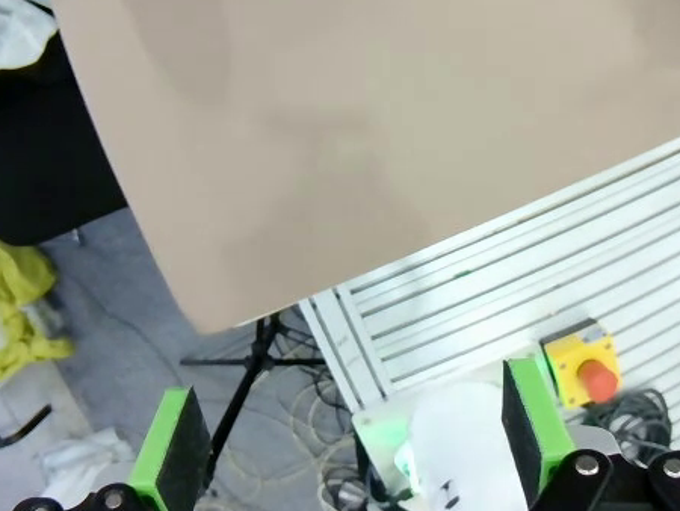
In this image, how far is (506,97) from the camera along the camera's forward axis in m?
0.432

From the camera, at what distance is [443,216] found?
0.457m

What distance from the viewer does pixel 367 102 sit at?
0.438m

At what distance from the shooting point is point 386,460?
647 millimetres

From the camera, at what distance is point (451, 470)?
50.1cm

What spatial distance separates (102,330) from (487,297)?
1229 millimetres

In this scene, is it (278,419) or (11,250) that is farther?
(278,419)

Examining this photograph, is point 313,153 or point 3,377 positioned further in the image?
point 3,377

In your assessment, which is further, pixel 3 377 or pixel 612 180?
pixel 3 377

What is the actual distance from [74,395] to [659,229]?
161.1 centimetres

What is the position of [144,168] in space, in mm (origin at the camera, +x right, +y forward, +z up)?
(-172, 457, 75)

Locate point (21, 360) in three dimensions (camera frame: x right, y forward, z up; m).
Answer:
(-0.877, 1.323, -0.297)

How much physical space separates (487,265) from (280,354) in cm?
91.3

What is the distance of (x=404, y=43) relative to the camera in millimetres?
425

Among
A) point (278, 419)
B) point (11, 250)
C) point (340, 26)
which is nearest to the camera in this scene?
point (340, 26)

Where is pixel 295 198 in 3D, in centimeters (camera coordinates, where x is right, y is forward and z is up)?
(-3.7, 45.9, 4.7)

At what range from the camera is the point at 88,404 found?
154.4cm

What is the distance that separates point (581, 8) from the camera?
0.410m

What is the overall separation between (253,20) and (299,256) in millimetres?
205

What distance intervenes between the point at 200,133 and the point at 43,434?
5.277 feet

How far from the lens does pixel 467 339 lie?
2.062 ft

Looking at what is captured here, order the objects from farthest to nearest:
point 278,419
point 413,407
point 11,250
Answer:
point 278,419, point 11,250, point 413,407

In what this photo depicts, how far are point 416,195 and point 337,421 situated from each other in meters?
1.184
